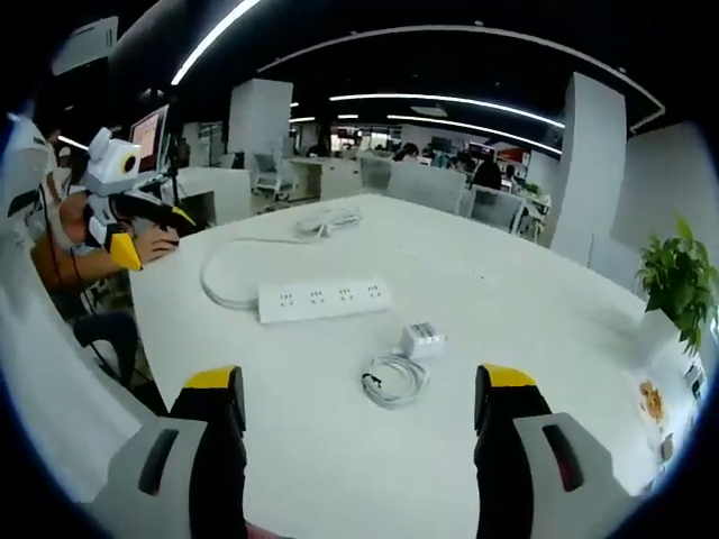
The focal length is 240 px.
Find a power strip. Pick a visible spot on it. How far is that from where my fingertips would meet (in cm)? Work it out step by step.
Where the fingertips would meet: at (378, 365), depth ≈ 12.8 cm
Power strip: at (296, 302), depth ≈ 32.7 cm
Forward = object depth - fingertip depth = 32.7 - 12.8 = 19.9 cm
Right of the fingertips ≈ -10.1 cm
Down from the fingertips ≈ -0.7 cm
Straight-line distance = √(forward² + right² + down²) = √(19.9² + (-10.1)² + (-0.7)²) = 22.3 cm
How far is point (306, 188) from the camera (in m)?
3.309
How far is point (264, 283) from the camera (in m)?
0.403
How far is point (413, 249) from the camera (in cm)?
60.3
